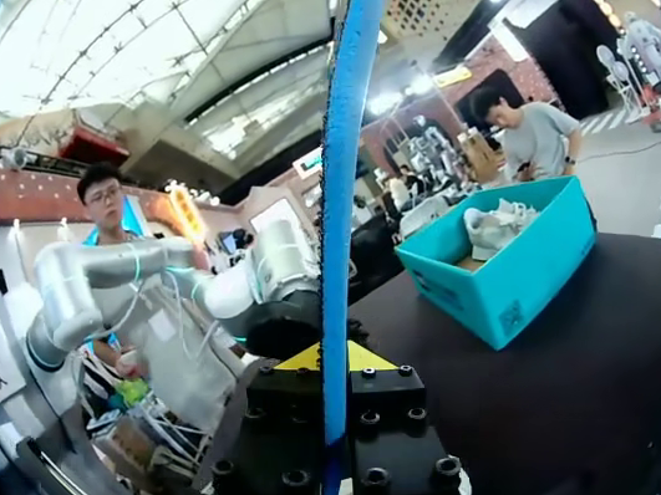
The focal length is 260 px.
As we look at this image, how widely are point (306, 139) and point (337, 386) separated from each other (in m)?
7.69

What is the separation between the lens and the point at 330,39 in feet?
16.37

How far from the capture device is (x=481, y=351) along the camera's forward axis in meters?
0.34

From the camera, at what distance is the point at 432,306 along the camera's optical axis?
21.88 inches

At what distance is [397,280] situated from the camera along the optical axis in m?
0.84

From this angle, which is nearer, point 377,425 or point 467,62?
point 377,425

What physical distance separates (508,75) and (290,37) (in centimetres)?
535.2

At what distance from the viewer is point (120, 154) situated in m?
4.01

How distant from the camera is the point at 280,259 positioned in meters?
0.39

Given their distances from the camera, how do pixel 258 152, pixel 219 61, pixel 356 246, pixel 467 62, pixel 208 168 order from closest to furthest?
pixel 356 246 → pixel 219 61 → pixel 467 62 → pixel 208 168 → pixel 258 152

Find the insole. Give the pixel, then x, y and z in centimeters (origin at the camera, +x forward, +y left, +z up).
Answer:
(339,189), at (5.9, -0.2, 1.3)

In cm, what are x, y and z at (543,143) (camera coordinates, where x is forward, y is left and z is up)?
(103.2, -120.2, 59.1)

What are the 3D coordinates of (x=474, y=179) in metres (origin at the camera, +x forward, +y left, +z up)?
(4.362, -2.759, 1.302)

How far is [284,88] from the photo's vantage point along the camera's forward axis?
225.28 inches

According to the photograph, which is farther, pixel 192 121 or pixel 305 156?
pixel 305 156

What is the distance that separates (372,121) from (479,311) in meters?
6.92

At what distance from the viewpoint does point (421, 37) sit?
469.3 centimetres

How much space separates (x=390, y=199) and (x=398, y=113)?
3.30m
